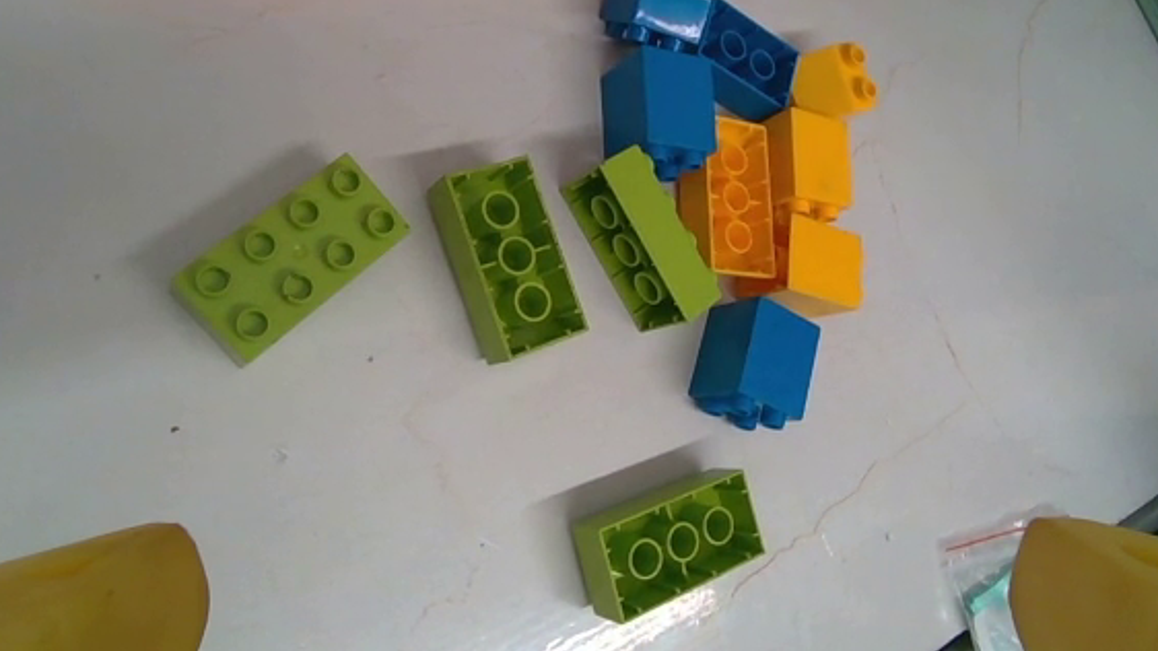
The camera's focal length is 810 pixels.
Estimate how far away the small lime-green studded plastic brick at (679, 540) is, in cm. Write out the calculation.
Real size ≈ 6.6 cm
Endpoints: (584, 578), (753, 511)
Size in pixels = sqrt((753 - 584)^2 + (578 - 511)^2) = 182 px
Distance = focal length * real size / size in pixels = 810 * 6.6 / 182 = 29.4 cm
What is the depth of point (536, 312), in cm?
26.7
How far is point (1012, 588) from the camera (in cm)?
9.5
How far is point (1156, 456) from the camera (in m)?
0.464
